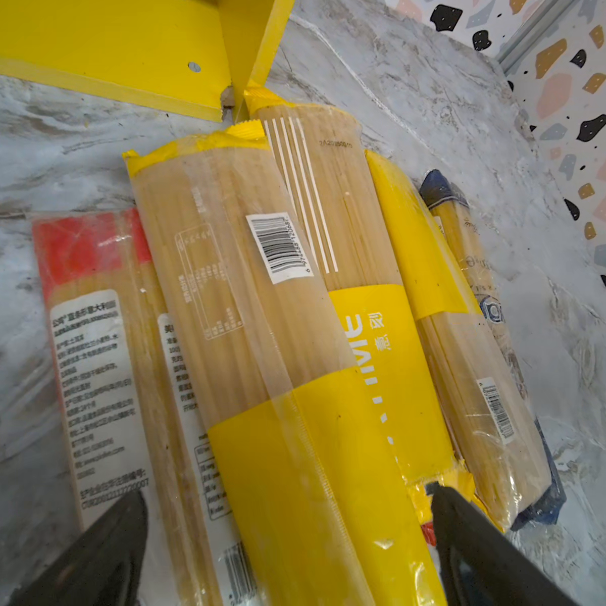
Please say which is farther from the gripper's fingertips: the red pack at <92, 324> or the yellow-banded bag at <255, 324>. Answer in JSON. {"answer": "red pack"}
so is the PASTATIME bag at <370, 336> more than 200 mm from the fingertips in a straight line or what? Answer in JSON. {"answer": false}
